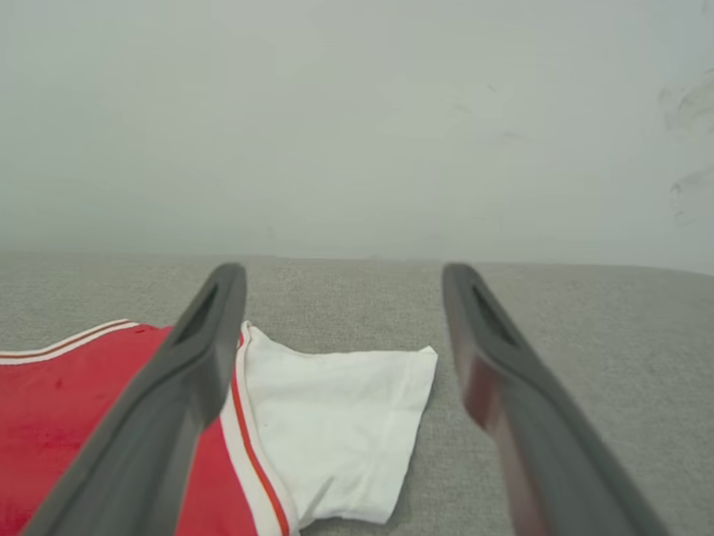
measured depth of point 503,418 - 8 centimetres
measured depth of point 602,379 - 31 centimetres
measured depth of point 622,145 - 54 centimetres
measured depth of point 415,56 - 50 centimetres
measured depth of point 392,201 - 58 centimetres
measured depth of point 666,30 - 48 centimetres
